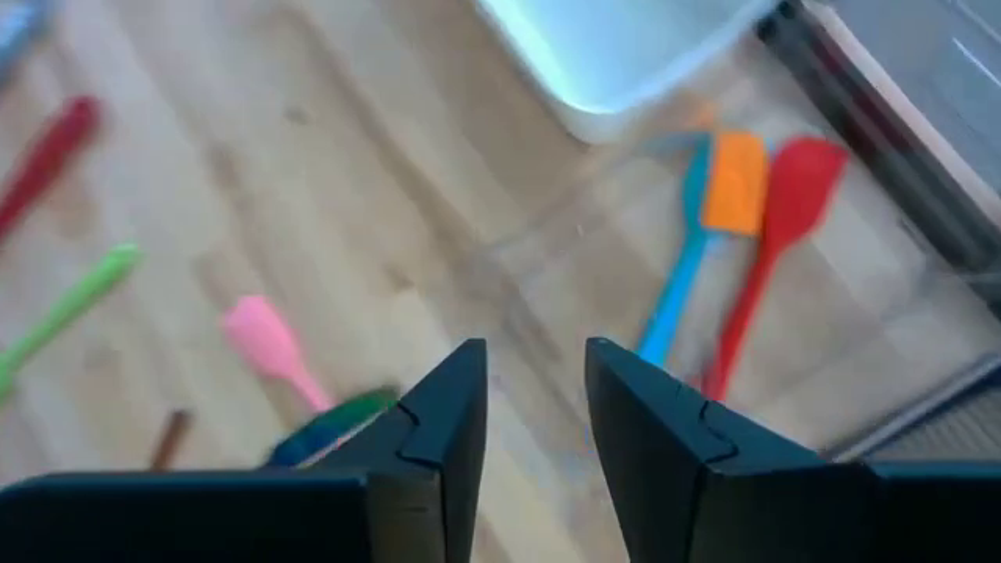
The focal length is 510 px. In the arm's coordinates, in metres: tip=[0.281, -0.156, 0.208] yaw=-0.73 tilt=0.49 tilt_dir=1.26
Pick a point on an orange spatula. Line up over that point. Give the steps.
Orange spatula: pixel (735, 182)
Going straight down, the gripper lands at: (588, 338)
Gap right in the picture ≈ 0.088 m
Gap up in the picture ≈ 0.094 m
Picture right, in the arm's axes = (cos(yaw), sin(yaw)) = (cos(-0.73), sin(-0.73)) = (0.745, -0.667)
Picture up, in the arm's axes = (-sin(yaw), cos(yaw)) = (0.667, 0.745)
Move = gap right × picture right + gap up × picture up = 0.088 × (0.745, -0.667) + 0.094 × (0.667, 0.745) = (0.128, 0.011) m
New position = tip + move = (0.281, -0.156) + (0.128, 0.011) = (0.409, -0.145) m
Distance to move = √(0.128² + 0.011²) = 0.128 m
Lined up before moving (within 0.02 m)? 0.128 ≥ 0.02, so no
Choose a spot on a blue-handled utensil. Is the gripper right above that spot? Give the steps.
Blue-handled utensil: pixel (681, 297)
Going straight down, the gripper lands at: (588, 338)
Gap right in the picture ≈ 0.055 m
Gap up in the picture ≈ 0.025 m
Picture right, in the arm's axes = (cos(yaw), sin(yaw)) = (cos(-0.73), sin(-0.73)) = (0.745, -0.667)
Picture up, in the arm's axes = (-sin(yaw), cos(yaw)) = (0.667, 0.745)
Move = gap right × picture right + gap up × picture up = 0.055 × (0.745, -0.667) + 0.025 × (0.667, 0.745) = (0.058, -0.018) m
New position = tip + move = (0.281, -0.156) + (0.058, -0.018) = (0.339, -0.174) m
Distance to move = √(0.058² + (-0.018)²) = 0.061 m
Lined up (within 0.02 m)? 0.061 ≥ 0.02, so no
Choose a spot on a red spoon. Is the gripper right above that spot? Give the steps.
Red spoon: pixel (790, 200)
Going straight down, the gripper lands at: (588, 338)
Gap right in the picture ≈ 0.118 m
Gap up in the picture ≈ 0.081 m
Picture right, in the arm's axes = (cos(yaw), sin(yaw)) = (cos(-0.73), sin(-0.73)) = (0.745, -0.667)
Picture up, in the arm's axes = (-sin(yaw), cos(yaw)) = (0.667, 0.745)
Move = gap right × picture right + gap up × picture up = 0.118 × (0.745, -0.667) + 0.081 × (0.667, 0.745) = (0.142, -0.018) m
New position = tip + move = (0.281, -0.156) + (0.142, -0.018) = (0.423, -0.174) m
Distance to move = √(0.142² + (-0.018)²) = 0.143 m
Lined up (within 0.02 m)? 0.143 ≥ 0.02, so no
